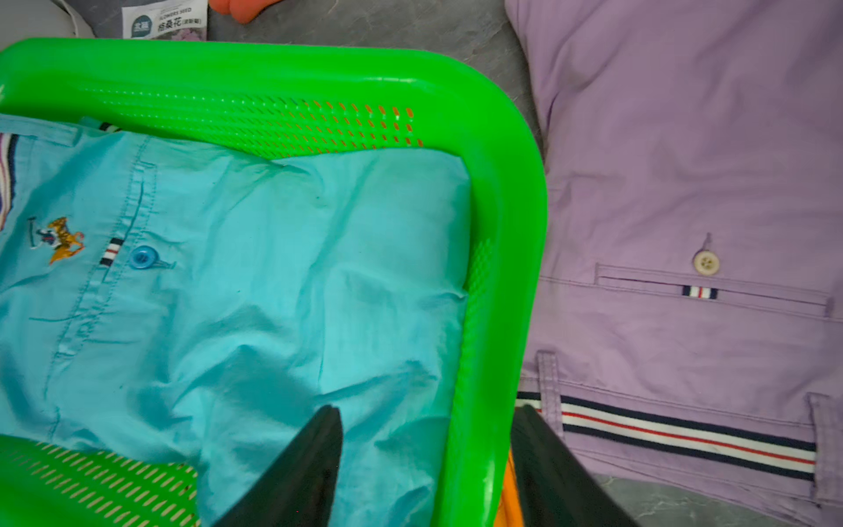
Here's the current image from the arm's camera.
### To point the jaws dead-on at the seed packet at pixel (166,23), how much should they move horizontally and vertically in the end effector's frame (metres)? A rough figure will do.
left by 0.27, then up by 0.16

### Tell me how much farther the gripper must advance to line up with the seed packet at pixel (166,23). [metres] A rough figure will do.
0.31

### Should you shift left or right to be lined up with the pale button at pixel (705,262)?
right

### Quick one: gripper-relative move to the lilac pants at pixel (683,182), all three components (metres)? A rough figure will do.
right by 0.17, then up by 0.04, then forward by 0.13

